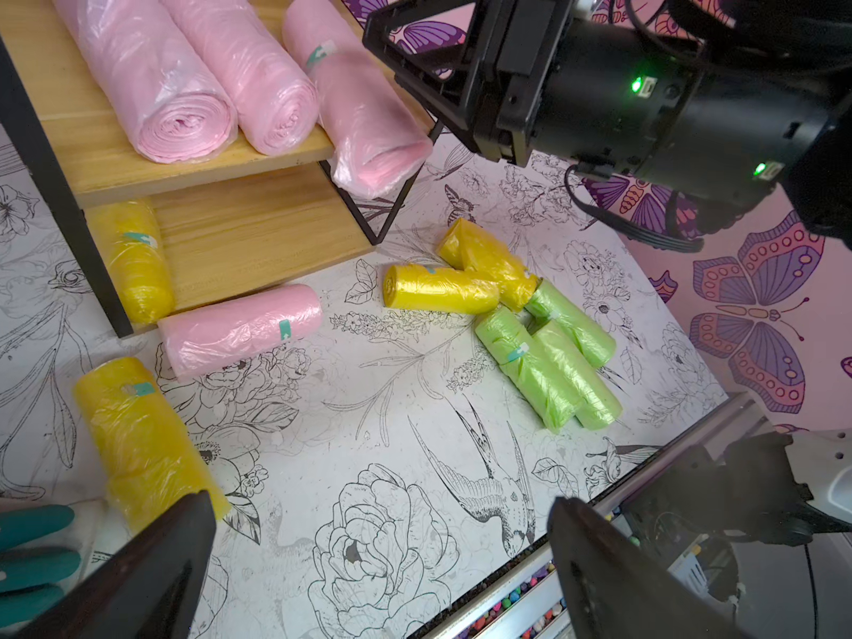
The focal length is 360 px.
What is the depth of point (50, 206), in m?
0.18
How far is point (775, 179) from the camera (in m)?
0.15
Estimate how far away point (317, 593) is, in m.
0.29
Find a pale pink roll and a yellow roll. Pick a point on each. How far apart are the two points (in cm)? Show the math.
Pale pink roll: pixel (171, 103), depth ≈ 18.6 cm
Yellow roll: pixel (153, 464), depth ≈ 25.2 cm
Gap in the image plane ≈ 20.9 cm
Depth gap = 25.2 - 18.6 = 6.6 cm
Total distance = sqrt(gap in the image plane^2 + depth gap^2) = sqrt(20.9^2 + 6.6^2) = 21.9 cm
